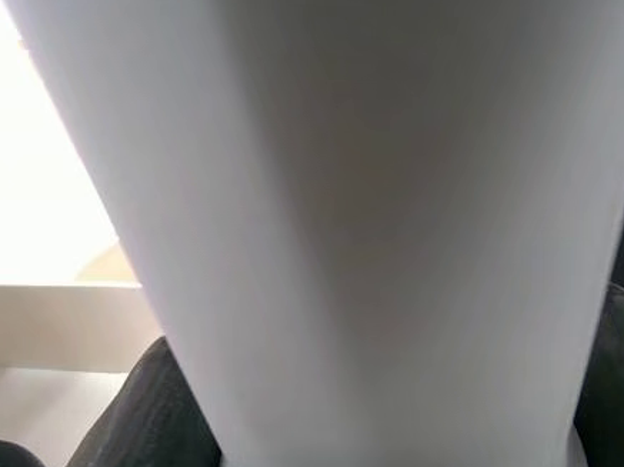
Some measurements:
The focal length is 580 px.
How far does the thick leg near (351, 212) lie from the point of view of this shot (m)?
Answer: 0.048 meters
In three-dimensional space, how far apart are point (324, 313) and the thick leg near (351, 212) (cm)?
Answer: 1.0 centimeters
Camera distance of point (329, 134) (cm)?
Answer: 4.5 centimeters
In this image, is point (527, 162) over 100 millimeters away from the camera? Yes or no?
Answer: no
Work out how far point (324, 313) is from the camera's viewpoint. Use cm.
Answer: 5.3 centimeters
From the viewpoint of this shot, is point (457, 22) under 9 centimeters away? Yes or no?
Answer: yes
